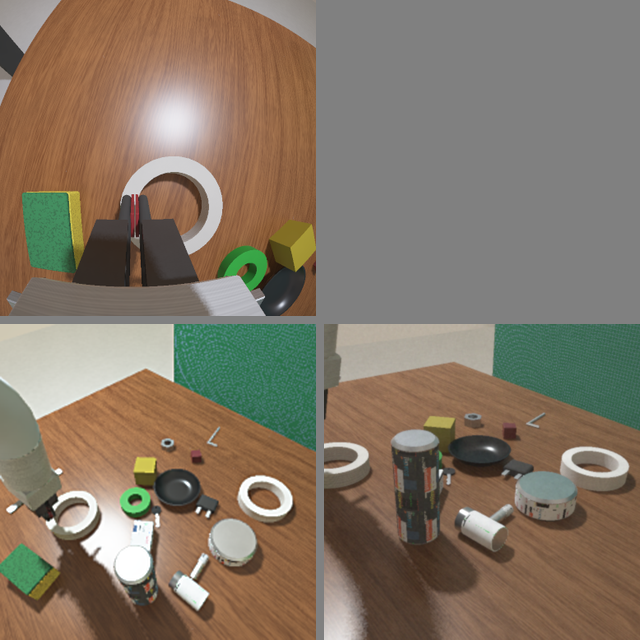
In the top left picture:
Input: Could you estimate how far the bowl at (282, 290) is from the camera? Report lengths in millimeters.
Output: 197
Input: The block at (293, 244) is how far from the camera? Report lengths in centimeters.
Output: 16.4
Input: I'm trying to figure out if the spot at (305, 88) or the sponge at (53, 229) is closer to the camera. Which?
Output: sponge at (53, 229)
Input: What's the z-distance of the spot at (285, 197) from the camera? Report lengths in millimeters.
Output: 220
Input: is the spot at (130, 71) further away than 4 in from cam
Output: yes
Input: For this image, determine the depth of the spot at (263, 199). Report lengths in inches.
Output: 8.5
